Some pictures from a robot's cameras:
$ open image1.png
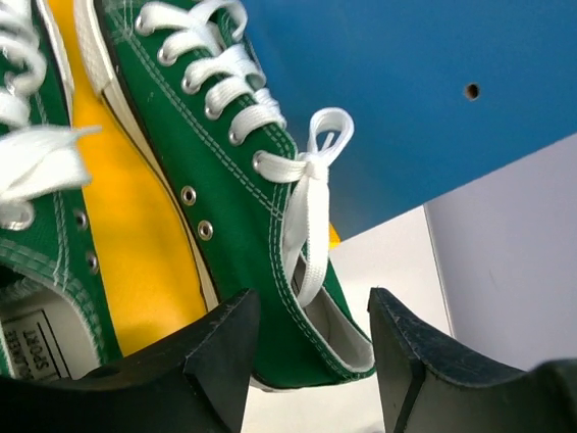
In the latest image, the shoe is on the left.
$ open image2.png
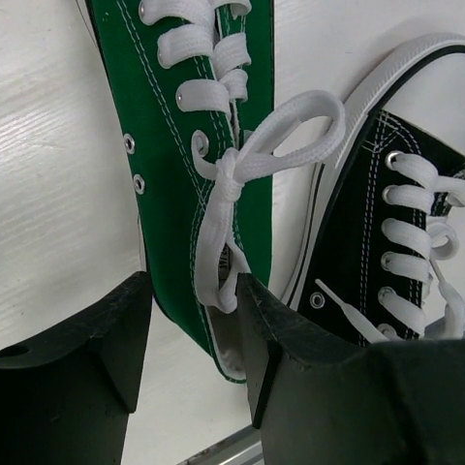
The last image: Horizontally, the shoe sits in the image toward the right.
